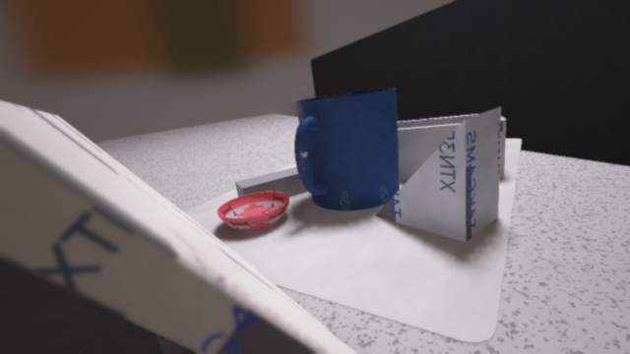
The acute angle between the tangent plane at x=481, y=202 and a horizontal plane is 90 deg.
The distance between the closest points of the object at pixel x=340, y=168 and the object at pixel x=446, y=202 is 0.01 m.
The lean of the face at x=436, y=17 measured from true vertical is 0 deg.
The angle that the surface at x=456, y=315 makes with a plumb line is 90 deg.
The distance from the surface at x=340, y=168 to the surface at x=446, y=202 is 0.09 m.
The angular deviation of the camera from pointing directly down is 74 deg.
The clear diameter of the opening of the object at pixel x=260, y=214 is 0.06 m.
